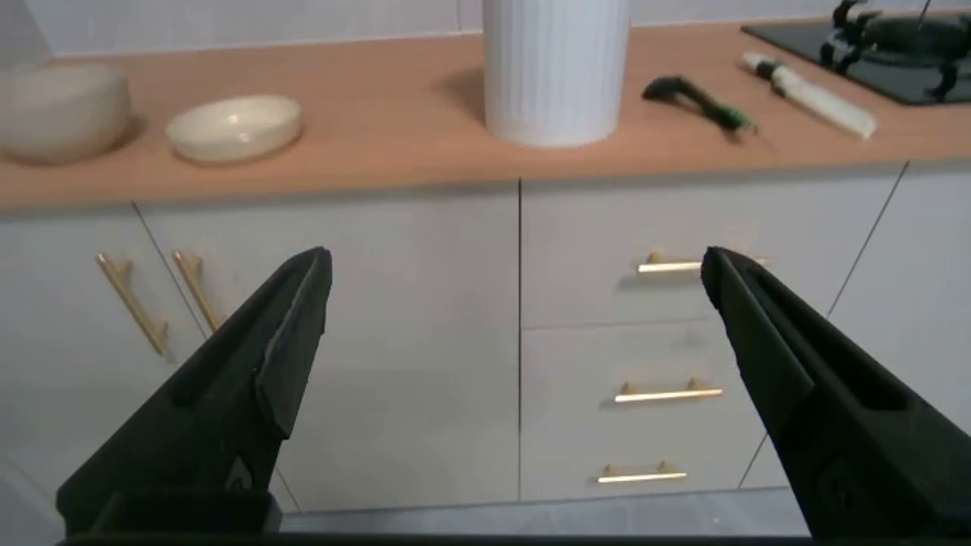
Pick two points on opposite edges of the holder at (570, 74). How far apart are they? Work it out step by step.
True size ≈ 12.8 cm
Edge pixels: (484, 74), (624, 74)
Apparent size = 624 - 484 = 140 px
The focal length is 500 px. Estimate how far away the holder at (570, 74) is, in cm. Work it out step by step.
Distance from the camera = focal length * true size / apparent size = 500 * 12.8 / 140 = 45.7 cm
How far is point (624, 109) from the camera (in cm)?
54.1
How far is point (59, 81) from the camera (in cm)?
53.2
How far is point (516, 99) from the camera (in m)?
0.450
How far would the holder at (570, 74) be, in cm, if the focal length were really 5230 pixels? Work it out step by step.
Distance from the camera = focal length * true size / apparent size = 5230 * 12.8 / 140 = 478.2 cm
